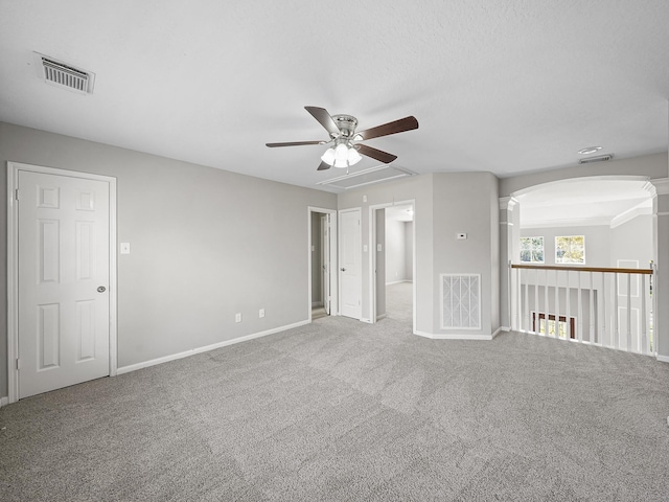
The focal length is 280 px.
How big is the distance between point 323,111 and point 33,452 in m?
2.94

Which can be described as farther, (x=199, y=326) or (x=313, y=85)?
(x=199, y=326)

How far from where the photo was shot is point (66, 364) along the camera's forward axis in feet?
9.05

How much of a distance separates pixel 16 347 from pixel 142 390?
112cm

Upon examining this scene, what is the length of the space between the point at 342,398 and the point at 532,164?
3.77 metres

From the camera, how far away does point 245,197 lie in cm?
414

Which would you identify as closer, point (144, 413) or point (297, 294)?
point (144, 413)

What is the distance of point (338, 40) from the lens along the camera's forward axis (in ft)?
4.98

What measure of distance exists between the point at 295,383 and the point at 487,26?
121 inches

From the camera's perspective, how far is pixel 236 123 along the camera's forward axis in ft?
8.23

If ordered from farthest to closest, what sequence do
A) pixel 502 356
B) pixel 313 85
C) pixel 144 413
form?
pixel 502 356, pixel 144 413, pixel 313 85

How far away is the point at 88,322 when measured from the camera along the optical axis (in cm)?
287

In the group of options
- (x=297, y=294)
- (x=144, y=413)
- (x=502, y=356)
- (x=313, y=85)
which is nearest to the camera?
(x=313, y=85)

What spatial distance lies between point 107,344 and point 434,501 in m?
3.30

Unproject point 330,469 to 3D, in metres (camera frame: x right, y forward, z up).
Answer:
(-0.02, 1.73, -1.34)

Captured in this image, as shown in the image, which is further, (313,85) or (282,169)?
(282,169)

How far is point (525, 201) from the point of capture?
259 inches

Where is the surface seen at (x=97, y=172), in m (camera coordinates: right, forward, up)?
(-2.46, 2.92, 0.82)

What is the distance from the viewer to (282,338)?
423cm

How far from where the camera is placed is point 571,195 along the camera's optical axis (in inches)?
232

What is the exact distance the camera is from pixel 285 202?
4695mm

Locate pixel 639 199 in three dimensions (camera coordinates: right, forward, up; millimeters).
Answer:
(7201, 6648, 1223)

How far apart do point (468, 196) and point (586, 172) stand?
1443 millimetres
